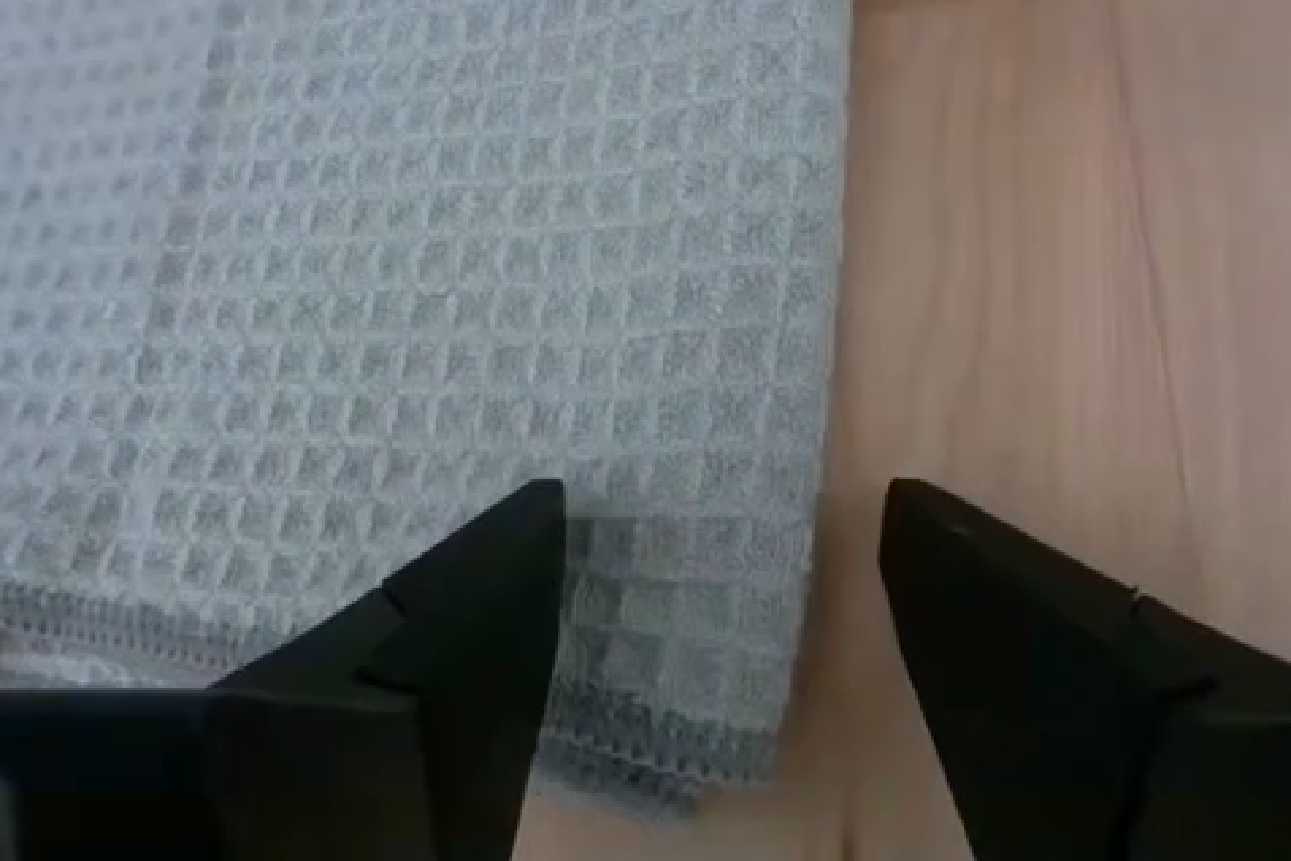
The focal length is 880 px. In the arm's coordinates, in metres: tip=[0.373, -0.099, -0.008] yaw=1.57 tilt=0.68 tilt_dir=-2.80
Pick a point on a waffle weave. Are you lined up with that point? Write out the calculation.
Waffle weave: at (315, 239)
Going straight down, the gripper lands at: (727, 534)
Offset right in the picture ≈ -0.060 m
Offset up in the picture ≈ 0.045 m
Picture right, in the arm's axes = (cos(yaw), sin(yaw)) = (cos(1.57), sin(1.57)) = (0.001, 1.000)
Picture up, in the arm's axes = (-sin(yaw), cos(yaw)) = (-1.000, 0.001)
Move = offset right × picture right + offset up × picture up = -0.060 × (0.001, 1.000) + 0.045 × (-1.000, 0.001) = (-0.045, -0.060) m
New position = tip + move = (0.373, -0.099) + (-0.045, -0.060) = (0.328, -0.159) m
Length of the move = √((-0.045)² + (-0.060)²) = 0.075 m
Lined up (within 0.02 m)? 0.075 ≥ 0.02, so no
